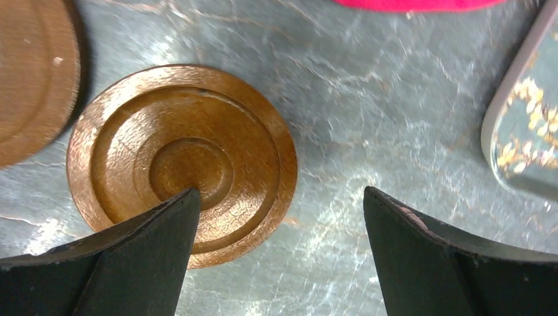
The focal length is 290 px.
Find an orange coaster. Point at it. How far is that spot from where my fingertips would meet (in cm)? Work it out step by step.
Where the fingertips would meet: pixel (279, 194), depth ≈ 14.9 cm
Orange coaster: pixel (181, 130), depth ≈ 13.8 cm
Forward = object depth - fingertip depth = 13.8 - 14.9 = -1.1 cm
Right of the fingertips ≈ -4.8 cm
Down from the fingertips ≈ -3.3 cm
Straight-line distance = √(forward² + right² + down²) = √((-1.1)² + (-4.8)² + (-3.3)²) = 5.9 cm
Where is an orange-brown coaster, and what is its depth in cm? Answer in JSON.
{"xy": [39, 49], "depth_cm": 11.3}
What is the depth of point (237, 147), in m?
0.15
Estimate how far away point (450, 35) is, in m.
0.15
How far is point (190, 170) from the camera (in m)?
0.14
